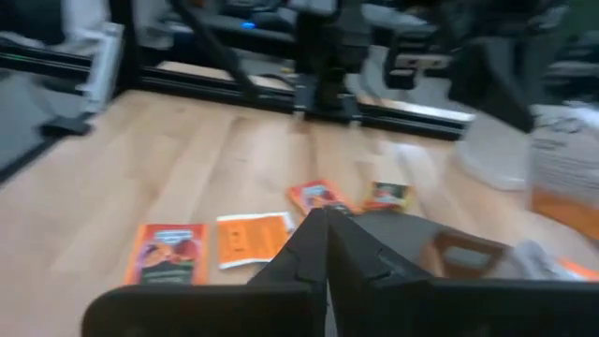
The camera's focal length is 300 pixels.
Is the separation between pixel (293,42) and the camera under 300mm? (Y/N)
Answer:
N.
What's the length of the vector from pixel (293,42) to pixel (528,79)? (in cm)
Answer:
Roughly 68.5cm in a straight line.
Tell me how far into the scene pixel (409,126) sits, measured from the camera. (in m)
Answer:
Approximately 0.591m.
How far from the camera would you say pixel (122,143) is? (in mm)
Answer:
That's 399mm.
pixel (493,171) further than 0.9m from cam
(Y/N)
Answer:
N.
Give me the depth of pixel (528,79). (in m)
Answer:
Roughly 0.229m from the viewpoint.
